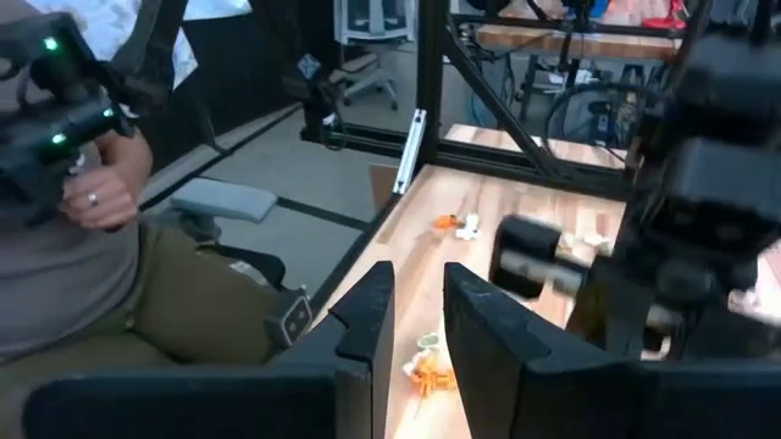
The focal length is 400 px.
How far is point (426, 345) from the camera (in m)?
0.422
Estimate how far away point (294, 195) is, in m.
2.072
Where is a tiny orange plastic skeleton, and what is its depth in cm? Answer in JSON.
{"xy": [432, 379], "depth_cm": 39.7}
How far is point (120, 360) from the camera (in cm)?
57.0
